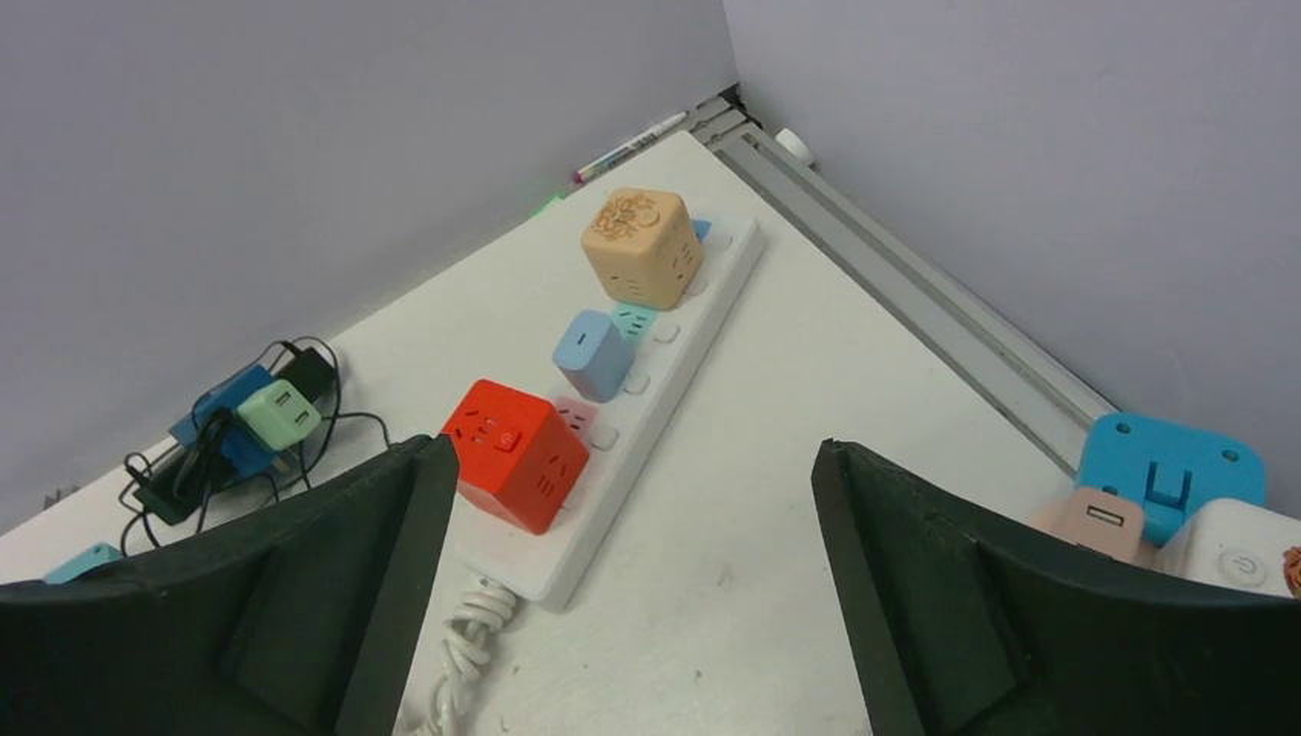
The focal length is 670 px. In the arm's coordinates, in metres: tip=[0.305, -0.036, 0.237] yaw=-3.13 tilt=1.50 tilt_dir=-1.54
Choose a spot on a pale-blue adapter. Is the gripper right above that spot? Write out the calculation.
Pale-blue adapter: pixel (591, 353)
Spot straight below the gripper: (786, 668)
Offset right in the picture ≈ -0.086 m
Offset up in the picture ≈ 0.171 m
Picture right, in the arm's axes = (cos(yaw), sin(yaw)) = (cos(-3.13), sin(-3.13)) = (-1.000, -0.012)
Picture up, in the arm's axes = (-sin(yaw), cos(yaw)) = (0.012, -1.000)
Move = offset right × picture right + offset up × picture up = -0.086 × (-1.000, -0.012) + 0.171 × (0.012, -1.000) = (0.088, -0.170) m
New position = tip + move = (0.305, -0.036) + (0.088, -0.170) = (0.393, -0.206) m
Distance to move = √(0.088² + (-0.170)²) = 0.191 m
Lined up (within 0.02 m)? 0.191 ≥ 0.02, so no
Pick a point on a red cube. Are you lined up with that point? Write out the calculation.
Red cube: pixel (513, 454)
Spot straight below the gripper: (786, 668)
Offset right in the picture ≈ -0.120 m
Offset up in the picture ≈ 0.098 m
Picture right, in the arm's axes = (cos(yaw), sin(yaw)) = (cos(-3.13), sin(-3.13)) = (-1.000, -0.012)
Picture up, in the arm's axes = (-sin(yaw), cos(yaw)) = (0.012, -1.000)
Move = offset right × picture right + offset up × picture up = -0.120 × (-1.000, -0.012) + 0.098 × (0.012, -1.000) = (0.121, -0.097) m
New position = tip + move = (0.305, -0.036) + (0.121, -0.097) = (0.426, -0.133) m
Distance to move = √(0.121² + (-0.097)²) = 0.155 m
Lined up (within 0.02 m)? 0.155 ≥ 0.02, so no
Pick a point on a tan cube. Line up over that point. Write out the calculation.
Tan cube: pixel (642, 244)
Spot straight below the gripper: (786, 668)
Offset right in the picture ≈ -0.047 m
Offset up in the picture ≈ 0.234 m
Picture right, in the arm's axes = (cos(yaw), sin(yaw)) = (cos(-3.13), sin(-3.13)) = (-1.000, -0.012)
Picture up, in the arm's axes = (-sin(yaw), cos(yaw)) = (0.012, -1.000)
Move = offset right × picture right + offset up × picture up = -0.047 × (-1.000, -0.012) + 0.234 × (0.012, -1.000) = (0.050, -0.233) m
New position = tip + move = (0.305, -0.036) + (0.050, -0.233) = (0.355, -0.269) m
Distance to move = √(0.050² + (-0.233)²) = 0.238 m
Already lined up (within 0.02 m)? 0.238 ≥ 0.02, so no
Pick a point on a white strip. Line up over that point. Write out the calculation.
White strip: pixel (637, 416)
Spot straight below the gripper: (786, 668)
Offset right in the picture ≈ -0.070 m
Offset up in the picture ≈ 0.148 m
Picture right, in the arm's axes = (cos(yaw), sin(yaw)) = (cos(-3.13), sin(-3.13)) = (-1.000, -0.012)
Picture up, in the arm's axes = (-sin(yaw), cos(yaw)) = (0.012, -1.000)
Move = offset right × picture right + offset up × picture up = -0.070 × (-1.000, -0.012) + 0.148 × (0.012, -1.000) = (0.072, -0.147) m
New position = tip + move = (0.305, -0.036) + (0.072, -0.147) = (0.377, -0.183) m
Distance to move = √(0.072² + (-0.147)²) = 0.164 m
Already lined up (within 0.02 m)? 0.164 ≥ 0.02, so no
